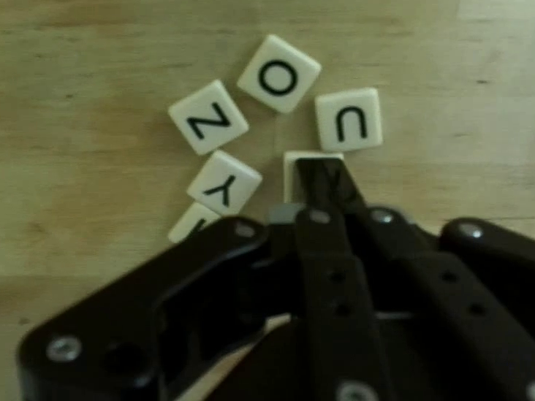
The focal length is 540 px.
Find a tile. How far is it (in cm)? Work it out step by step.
Pixel: (282, 71)
Edge pixels: (252, 58), (306, 92)
Apparent size = sqrt((306 - 252)^2 + (92 - 58)^2) = 64 px
Physical size ≈ 1.9 cm
Distance from the camera = focal length * physical size / apparent size = 540 * 1.9 / 64 = 16.0 cm
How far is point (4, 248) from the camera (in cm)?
19.5
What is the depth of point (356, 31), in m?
0.15
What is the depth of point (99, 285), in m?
0.20
